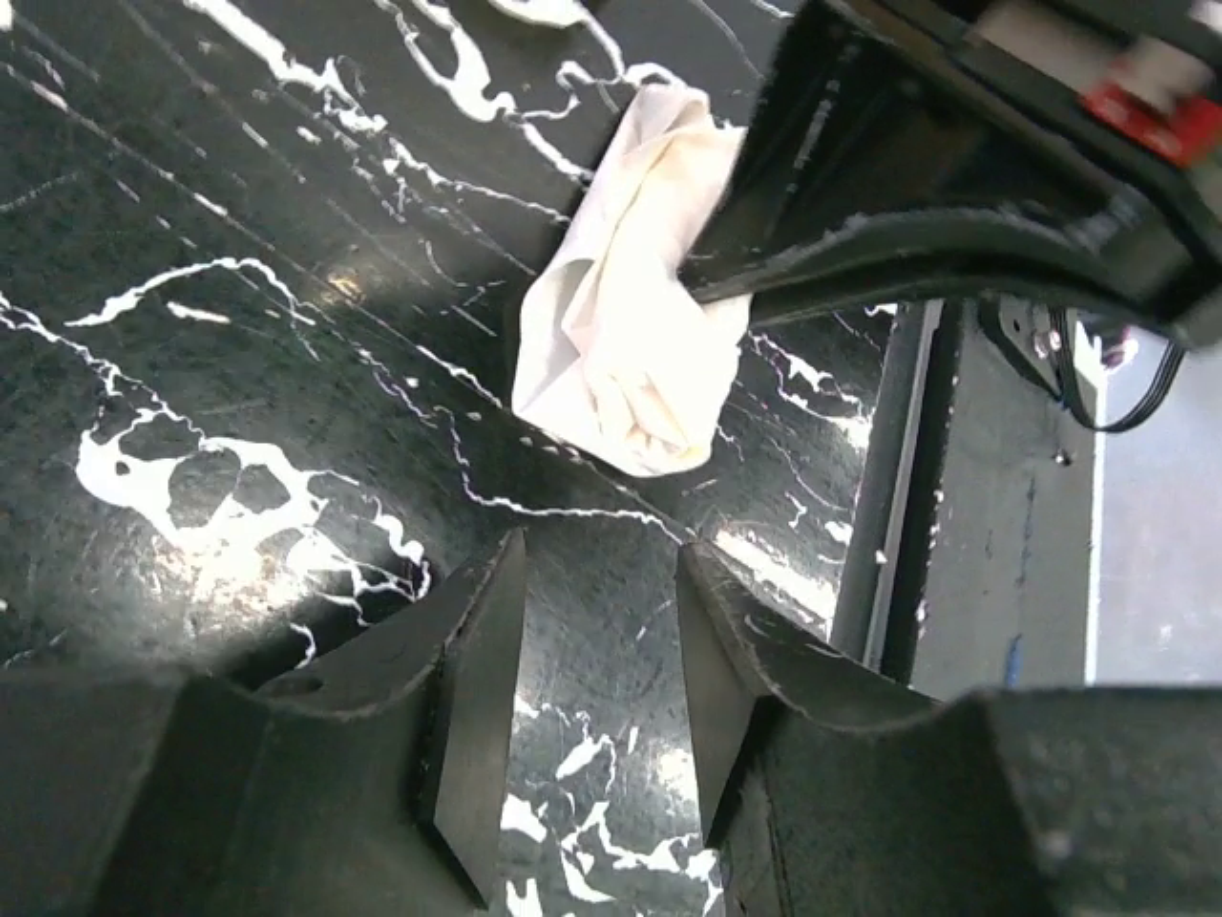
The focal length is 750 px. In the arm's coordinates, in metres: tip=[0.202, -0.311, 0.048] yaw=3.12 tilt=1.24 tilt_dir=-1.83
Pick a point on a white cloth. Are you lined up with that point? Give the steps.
White cloth: at (625, 363)
Spot straight below the gripper: (514, 583)
Gap right in the picture ≈ 0.022 m
Gap up in the picture ≈ 0.058 m
Picture right, in the arm's axes = (cos(yaw), sin(yaw)) = (cos(3.12), sin(3.12)) = (-1.000, 0.022)
Picture up, in the arm's axes = (-sin(yaw), cos(yaw)) = (-0.022, -1.000)
Move = gap right × picture right + gap up × picture up = 0.022 × (-1.000, 0.022) + 0.058 × (-0.022, -1.000) = (-0.023, -0.058) m
Target = tip + move = (0.202, -0.311) + (-0.023, -0.058) = (0.179, -0.369) m
Length of the move = √((-0.023)² + (-0.058)²) = 0.062 m
Lined up (within 0.02 m)? 0.062 ≥ 0.02, so no
